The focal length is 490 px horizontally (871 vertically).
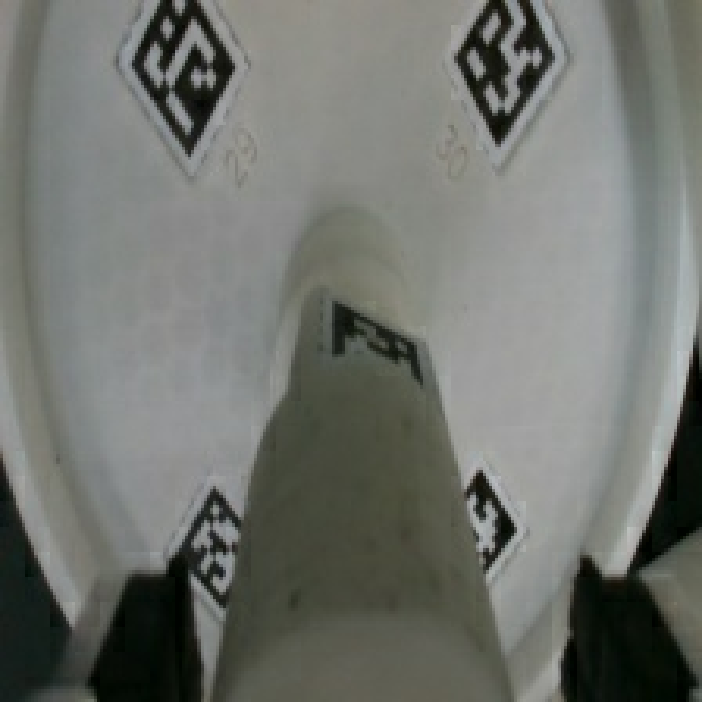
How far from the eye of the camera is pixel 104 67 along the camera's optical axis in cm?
13.7

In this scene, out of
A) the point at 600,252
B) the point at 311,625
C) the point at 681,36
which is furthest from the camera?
the point at 600,252

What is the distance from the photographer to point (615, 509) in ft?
0.555

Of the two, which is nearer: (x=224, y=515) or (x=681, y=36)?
(x=681, y=36)

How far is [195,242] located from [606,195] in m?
0.126

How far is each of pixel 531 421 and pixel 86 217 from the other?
0.145 m

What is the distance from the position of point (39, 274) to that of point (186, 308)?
0.042 metres

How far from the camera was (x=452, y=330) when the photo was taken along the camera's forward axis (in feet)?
0.528

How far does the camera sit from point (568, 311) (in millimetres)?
161

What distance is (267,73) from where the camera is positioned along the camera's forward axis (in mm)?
140

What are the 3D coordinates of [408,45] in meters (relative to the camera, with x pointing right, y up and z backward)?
(0.015, 0.048, -0.141)

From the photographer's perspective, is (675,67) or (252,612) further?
(675,67)

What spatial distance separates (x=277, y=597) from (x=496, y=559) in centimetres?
13.2

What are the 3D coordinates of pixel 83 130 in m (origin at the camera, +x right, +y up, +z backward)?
(-0.077, 0.034, -0.141)

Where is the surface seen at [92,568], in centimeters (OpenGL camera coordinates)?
(-8.6, -4.1, -16.3)

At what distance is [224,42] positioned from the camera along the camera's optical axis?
138 mm

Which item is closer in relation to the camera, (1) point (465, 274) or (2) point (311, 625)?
(2) point (311, 625)

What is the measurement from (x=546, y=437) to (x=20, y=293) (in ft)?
0.548

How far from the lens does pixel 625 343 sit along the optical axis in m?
0.163

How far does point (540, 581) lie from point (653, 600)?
112mm

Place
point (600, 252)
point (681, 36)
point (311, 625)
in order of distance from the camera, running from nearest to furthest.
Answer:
point (311, 625)
point (681, 36)
point (600, 252)

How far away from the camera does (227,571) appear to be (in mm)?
174

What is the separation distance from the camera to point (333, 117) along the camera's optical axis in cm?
14.4
